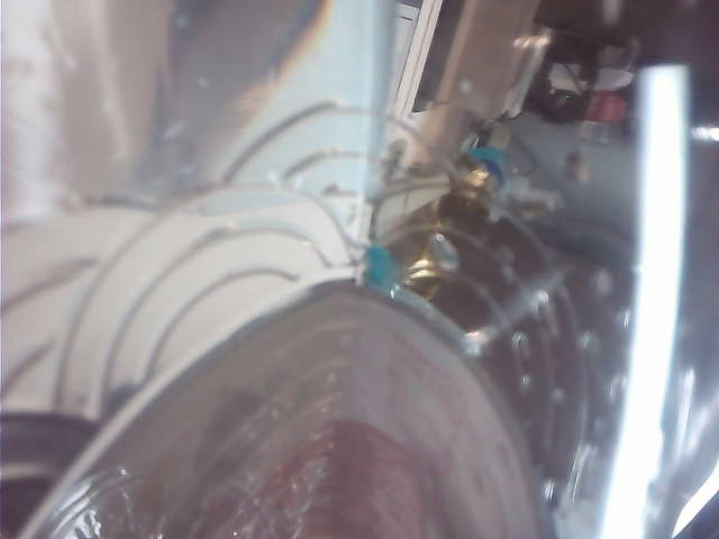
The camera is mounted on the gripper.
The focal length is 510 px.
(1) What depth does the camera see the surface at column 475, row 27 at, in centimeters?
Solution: 50.2
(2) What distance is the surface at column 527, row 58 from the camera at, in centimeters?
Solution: 50.8
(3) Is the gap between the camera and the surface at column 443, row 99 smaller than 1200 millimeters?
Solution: Yes.
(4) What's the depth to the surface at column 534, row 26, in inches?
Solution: 19.3
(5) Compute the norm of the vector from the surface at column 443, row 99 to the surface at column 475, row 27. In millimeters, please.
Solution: 72
